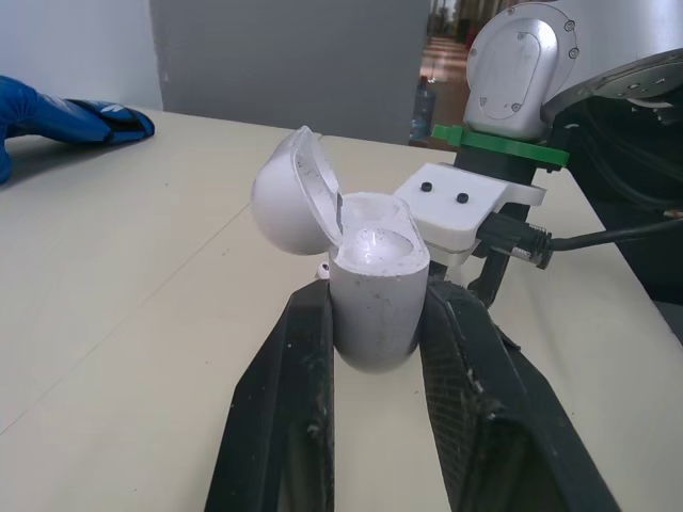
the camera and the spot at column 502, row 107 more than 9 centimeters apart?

yes

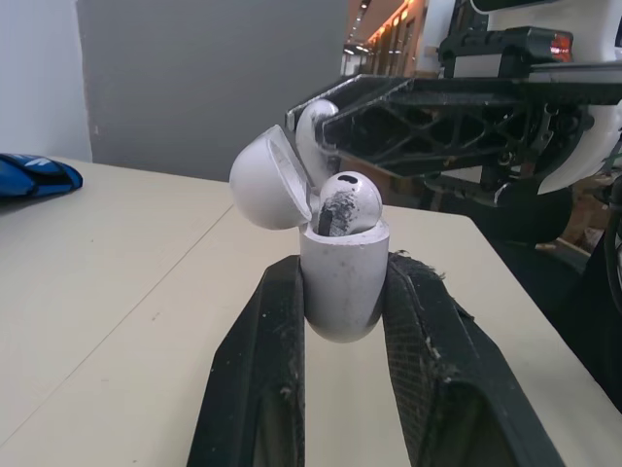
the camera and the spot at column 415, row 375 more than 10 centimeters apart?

no

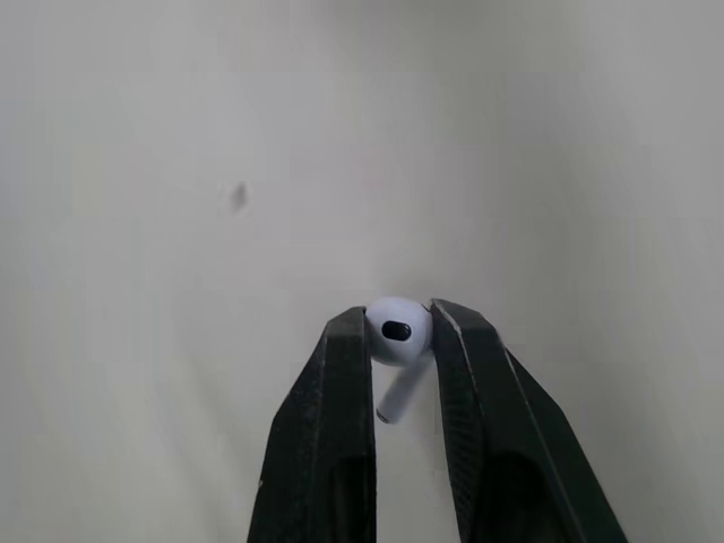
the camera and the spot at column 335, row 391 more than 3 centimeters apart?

yes

